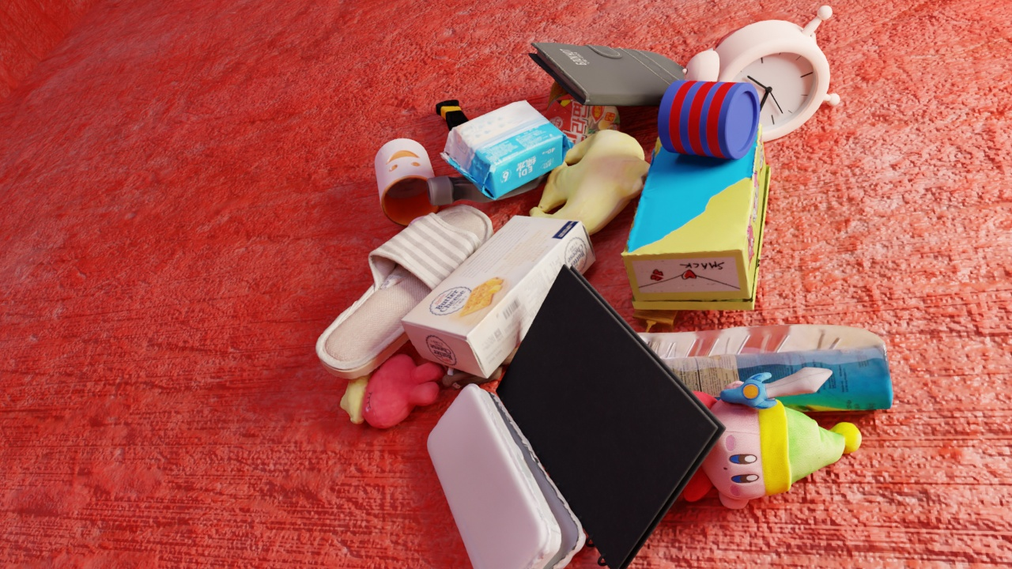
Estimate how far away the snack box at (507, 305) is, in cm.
79.2
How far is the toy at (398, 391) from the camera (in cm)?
80.6
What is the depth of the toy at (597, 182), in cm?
87.6
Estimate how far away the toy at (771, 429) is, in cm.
58.6
